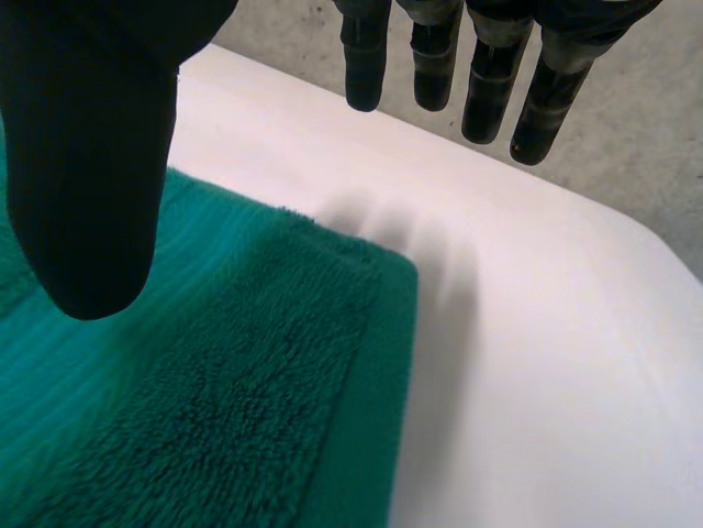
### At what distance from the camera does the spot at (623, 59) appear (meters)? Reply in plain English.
The camera is separated from the spot at (623, 59) by 0.435 meters.

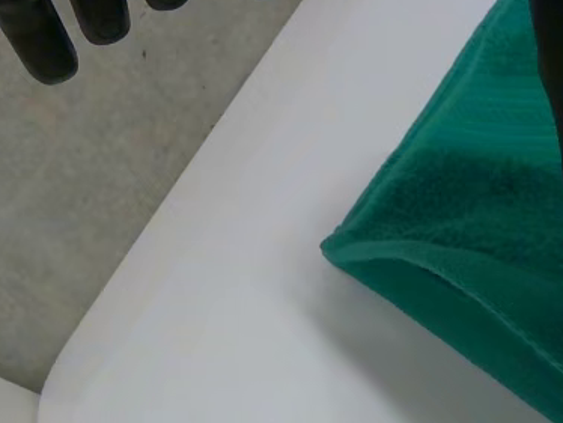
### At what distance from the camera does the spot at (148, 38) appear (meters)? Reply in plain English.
The camera is separated from the spot at (148, 38) by 0.580 meters.

